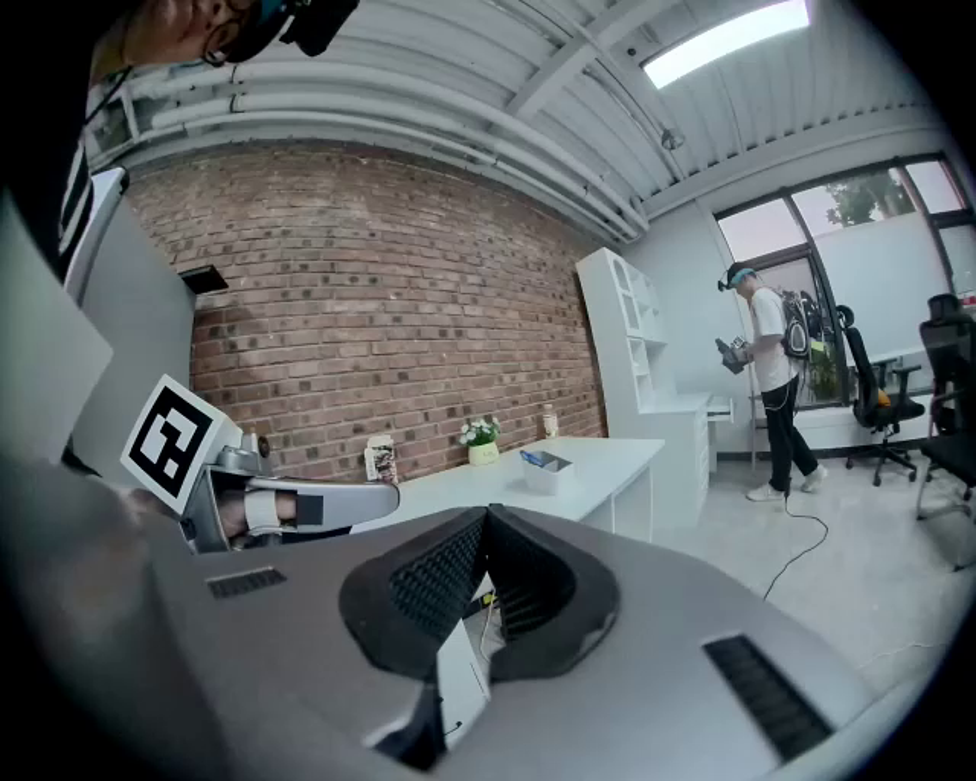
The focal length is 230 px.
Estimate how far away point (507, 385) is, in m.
1.15
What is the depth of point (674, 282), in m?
1.91
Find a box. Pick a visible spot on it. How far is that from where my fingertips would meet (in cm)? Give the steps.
Where the fingertips would meet: at (474, 499), depth ≈ 10.7 cm
Box: at (554, 478), depth ≈ 51.8 cm
Forward = object depth - fingertip depth = 51.8 - 10.7 = 41.1 cm
Right of the fingertips ≈ 16.2 cm
Down from the fingertips ≈ 15.5 cm
Distance = √(forward² + right² + down²) = √(41.1² + 16.2² + 15.5²) = 46.8 cm
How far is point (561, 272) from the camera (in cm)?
154.6
